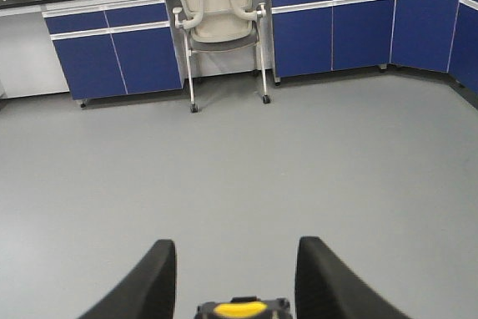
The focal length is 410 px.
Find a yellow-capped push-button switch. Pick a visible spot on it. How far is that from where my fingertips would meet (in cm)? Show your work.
Where the fingertips would meet: at (238, 266), depth ≈ 12.0 cm
Yellow-capped push-button switch: at (239, 310), depth ≈ 13.5 cm
Ahead = object depth − fingertip depth = 13.5 − 12.0 = 1.5 cm
Right of the fingertips ≈ 0.0 cm
Down from the fingertips ≈ 1.8 cm
Straight-line distance = √(ahead² + right² + down²) = √(1.5² + 0.0² + 1.8²) = 2.3 cm
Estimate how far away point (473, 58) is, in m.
2.255
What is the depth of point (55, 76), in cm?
311.6
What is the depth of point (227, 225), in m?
1.710
